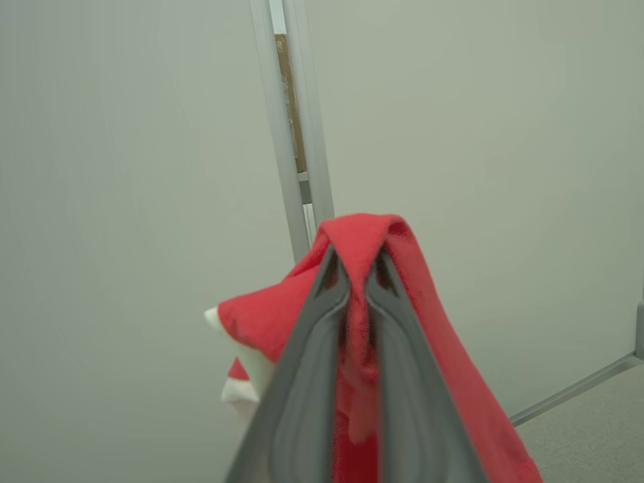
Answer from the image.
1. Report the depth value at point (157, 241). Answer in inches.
Estimated at 21.3 inches.
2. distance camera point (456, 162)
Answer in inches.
Depth: 25.6 inches.
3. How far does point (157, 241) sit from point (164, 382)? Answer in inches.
Looks like 9.5 inches.
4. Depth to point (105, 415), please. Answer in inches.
Around 21.9 inches.
